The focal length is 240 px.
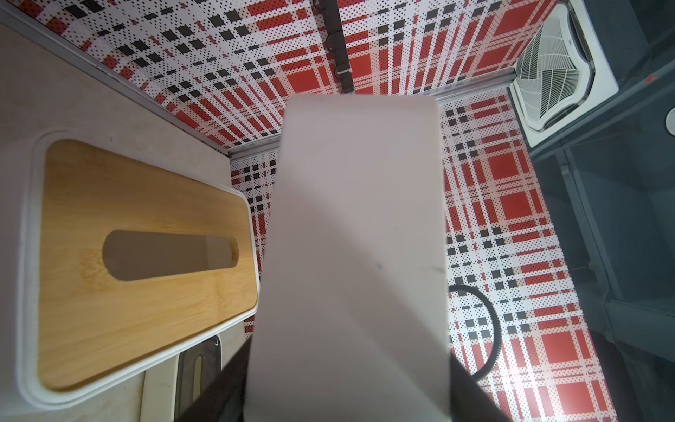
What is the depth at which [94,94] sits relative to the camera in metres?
0.431

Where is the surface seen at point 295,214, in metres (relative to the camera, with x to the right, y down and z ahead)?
(-0.015, 0.002, 0.078)

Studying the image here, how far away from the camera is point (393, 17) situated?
0.481 meters

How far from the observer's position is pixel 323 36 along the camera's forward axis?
50.1 cm

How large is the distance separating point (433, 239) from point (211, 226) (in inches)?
7.71

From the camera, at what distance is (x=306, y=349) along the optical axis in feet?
0.229

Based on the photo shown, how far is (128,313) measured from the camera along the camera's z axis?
0.130 m

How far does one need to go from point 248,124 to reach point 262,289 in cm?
77.5

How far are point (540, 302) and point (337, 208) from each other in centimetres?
79.6

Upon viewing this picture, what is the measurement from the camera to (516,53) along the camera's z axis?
0.660 m

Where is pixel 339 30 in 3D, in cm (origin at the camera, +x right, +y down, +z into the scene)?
(-0.2, -31.5, 44.8)

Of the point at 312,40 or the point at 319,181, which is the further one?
the point at 312,40

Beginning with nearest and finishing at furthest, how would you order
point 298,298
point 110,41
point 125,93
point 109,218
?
point 298,298, point 109,218, point 110,41, point 125,93

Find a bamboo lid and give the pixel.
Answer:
(146,256)

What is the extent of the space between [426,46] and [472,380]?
2.198ft

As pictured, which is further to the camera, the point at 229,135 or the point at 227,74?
the point at 229,135

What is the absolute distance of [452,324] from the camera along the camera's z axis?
65.7 centimetres

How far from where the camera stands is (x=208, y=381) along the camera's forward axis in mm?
463
